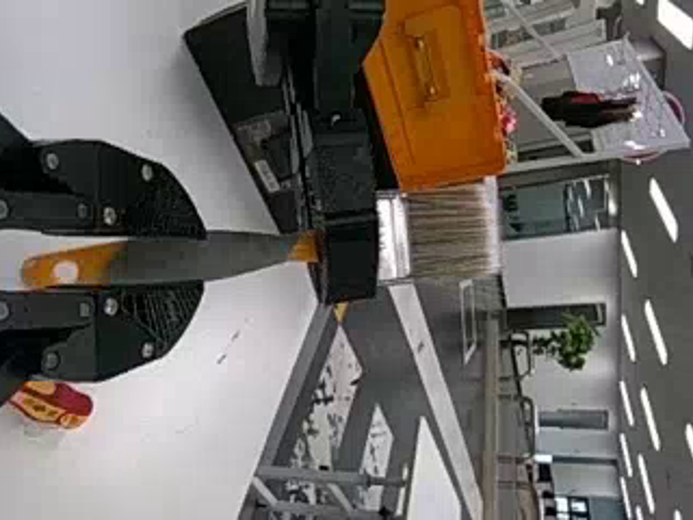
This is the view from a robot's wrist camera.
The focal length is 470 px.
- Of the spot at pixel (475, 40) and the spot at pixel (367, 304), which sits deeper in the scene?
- For the spot at pixel (475, 40) versus the spot at pixel (367, 304), the deeper object is the spot at pixel (367, 304).
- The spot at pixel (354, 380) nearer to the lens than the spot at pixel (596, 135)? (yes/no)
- no
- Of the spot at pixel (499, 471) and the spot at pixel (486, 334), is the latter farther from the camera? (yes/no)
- yes
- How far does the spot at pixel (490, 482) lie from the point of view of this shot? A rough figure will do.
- The range from the camera to the spot at pixel (490, 482) is 625 cm.
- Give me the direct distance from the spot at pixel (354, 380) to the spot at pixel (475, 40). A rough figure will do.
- The spot at pixel (354, 380) and the spot at pixel (475, 40) are 234 cm apart.
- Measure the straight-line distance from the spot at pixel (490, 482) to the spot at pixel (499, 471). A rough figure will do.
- The vector from the spot at pixel (490, 482) to the spot at pixel (499, 471) has a length of 64 cm.
